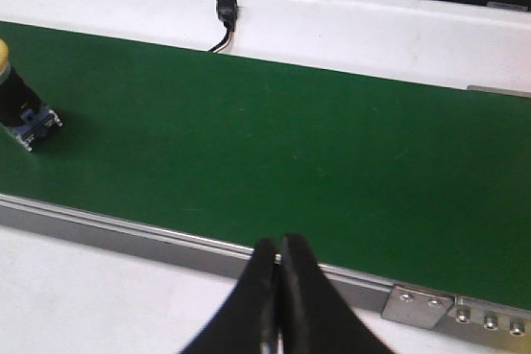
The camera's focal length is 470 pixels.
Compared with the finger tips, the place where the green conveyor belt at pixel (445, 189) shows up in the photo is higher.
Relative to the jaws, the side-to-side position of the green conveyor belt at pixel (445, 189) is 10.0 centimeters to the right.
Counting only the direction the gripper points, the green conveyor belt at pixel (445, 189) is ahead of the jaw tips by 17.0 centimeters.
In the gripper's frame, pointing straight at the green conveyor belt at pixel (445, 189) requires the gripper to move down.
